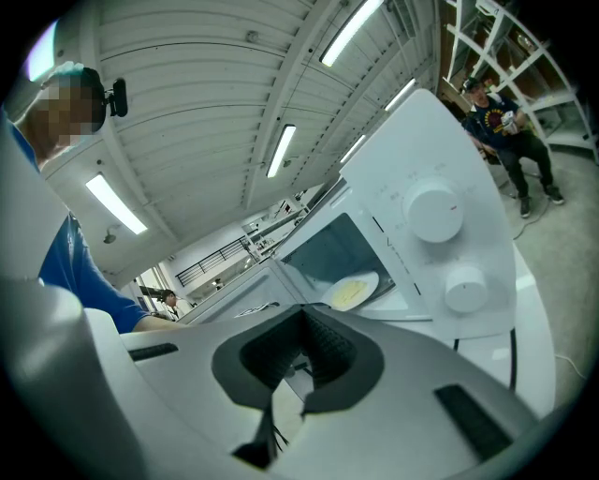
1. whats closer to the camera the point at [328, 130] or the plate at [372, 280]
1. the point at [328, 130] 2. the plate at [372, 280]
2.
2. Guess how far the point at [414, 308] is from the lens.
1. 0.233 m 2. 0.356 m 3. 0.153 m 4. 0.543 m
3.
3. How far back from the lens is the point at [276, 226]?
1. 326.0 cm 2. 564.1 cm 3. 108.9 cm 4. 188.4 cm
1.
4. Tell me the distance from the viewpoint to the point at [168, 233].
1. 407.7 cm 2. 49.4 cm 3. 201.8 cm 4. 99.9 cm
3.
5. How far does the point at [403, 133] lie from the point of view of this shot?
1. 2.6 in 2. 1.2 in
1.
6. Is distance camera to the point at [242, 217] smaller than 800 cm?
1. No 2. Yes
2.
